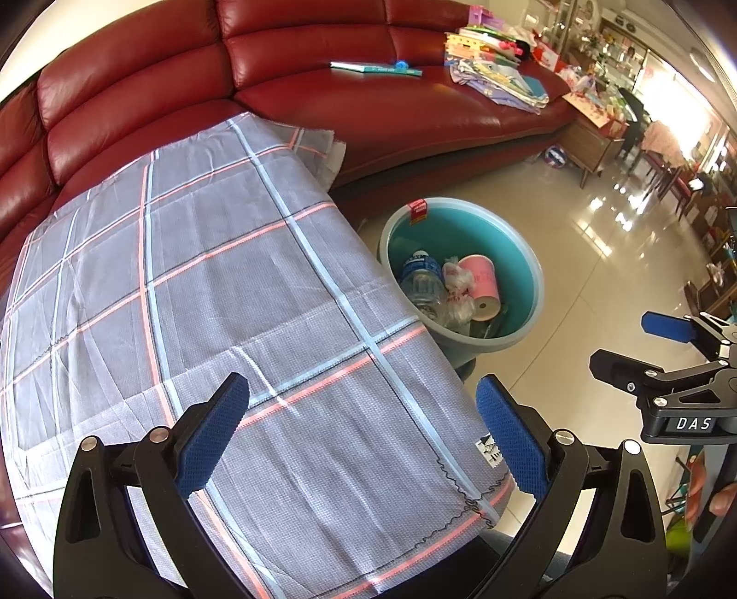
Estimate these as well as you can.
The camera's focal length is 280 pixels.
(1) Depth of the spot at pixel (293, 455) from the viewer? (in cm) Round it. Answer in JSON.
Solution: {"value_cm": 17}
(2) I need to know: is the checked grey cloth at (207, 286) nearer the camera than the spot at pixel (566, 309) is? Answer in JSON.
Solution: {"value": true}
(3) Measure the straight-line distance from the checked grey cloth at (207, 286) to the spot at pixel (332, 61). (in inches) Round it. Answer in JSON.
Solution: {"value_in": 41}
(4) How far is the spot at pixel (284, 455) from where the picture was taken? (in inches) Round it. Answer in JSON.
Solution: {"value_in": 7}
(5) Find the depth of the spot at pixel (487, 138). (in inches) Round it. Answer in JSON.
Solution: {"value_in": 29}
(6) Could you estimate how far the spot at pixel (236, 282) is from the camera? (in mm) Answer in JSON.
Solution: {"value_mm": 236}
